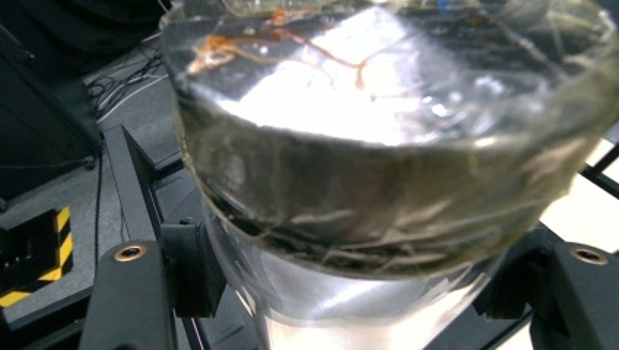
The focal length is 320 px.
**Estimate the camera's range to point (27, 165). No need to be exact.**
135 centimeters

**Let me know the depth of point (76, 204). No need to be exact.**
134 centimeters

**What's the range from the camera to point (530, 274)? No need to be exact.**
7 centimeters

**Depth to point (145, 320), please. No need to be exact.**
5 centimeters

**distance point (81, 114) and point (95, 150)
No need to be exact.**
18 centimeters

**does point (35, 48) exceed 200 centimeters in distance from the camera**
no

